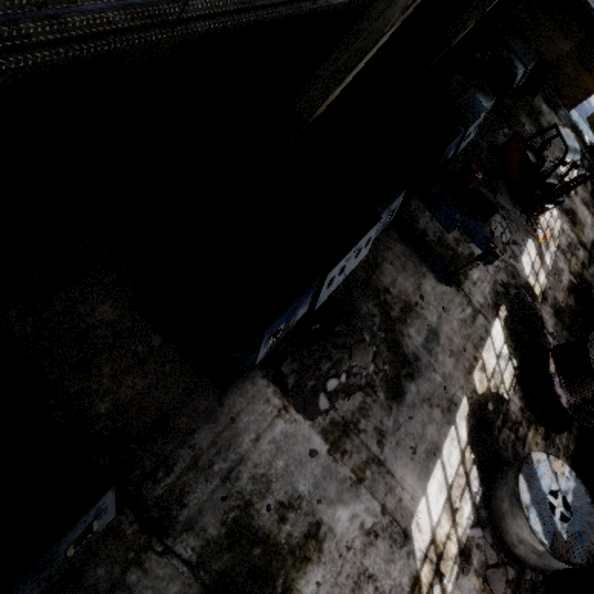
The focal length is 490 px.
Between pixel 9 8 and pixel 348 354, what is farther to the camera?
pixel 348 354

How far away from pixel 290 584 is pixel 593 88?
28.2m

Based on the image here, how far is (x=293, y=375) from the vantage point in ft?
28.4

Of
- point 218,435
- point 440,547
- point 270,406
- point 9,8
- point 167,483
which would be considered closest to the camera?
point 9,8

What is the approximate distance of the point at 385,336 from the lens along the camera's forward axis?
1035cm

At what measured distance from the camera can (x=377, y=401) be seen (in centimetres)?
950

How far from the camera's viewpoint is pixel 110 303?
7.40 meters

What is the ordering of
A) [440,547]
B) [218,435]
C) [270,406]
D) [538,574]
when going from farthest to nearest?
1. [538,574]
2. [440,547]
3. [270,406]
4. [218,435]

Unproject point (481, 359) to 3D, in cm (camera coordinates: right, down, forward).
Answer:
(457, 151, 1194)

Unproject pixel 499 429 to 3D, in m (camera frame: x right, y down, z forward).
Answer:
(4.69, 3.03, 11.23)

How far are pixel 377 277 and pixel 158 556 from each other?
6808 millimetres

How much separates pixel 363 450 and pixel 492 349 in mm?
5352

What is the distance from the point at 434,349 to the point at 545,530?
3985 mm

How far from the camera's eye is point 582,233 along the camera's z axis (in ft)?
63.5

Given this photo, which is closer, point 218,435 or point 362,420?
point 218,435

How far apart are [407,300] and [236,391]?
5032mm

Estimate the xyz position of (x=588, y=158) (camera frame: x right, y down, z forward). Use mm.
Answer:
(15350, -7285, 24391)

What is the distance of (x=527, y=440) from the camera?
11.6 meters

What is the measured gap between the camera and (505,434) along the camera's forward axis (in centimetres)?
1129

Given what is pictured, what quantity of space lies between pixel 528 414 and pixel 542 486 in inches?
106

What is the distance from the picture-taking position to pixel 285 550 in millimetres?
7392

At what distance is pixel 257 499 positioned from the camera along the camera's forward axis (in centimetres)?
746

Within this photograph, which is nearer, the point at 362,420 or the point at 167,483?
the point at 167,483
